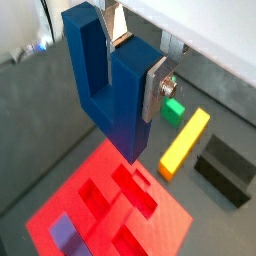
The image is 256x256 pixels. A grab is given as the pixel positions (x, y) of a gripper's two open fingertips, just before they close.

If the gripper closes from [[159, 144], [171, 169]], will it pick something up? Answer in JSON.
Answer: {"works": false, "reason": "finger_hits_object"}

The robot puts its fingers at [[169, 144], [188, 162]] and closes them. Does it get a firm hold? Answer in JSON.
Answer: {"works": true}

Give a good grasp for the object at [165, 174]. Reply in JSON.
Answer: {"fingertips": [[175, 136], [193, 153]]}

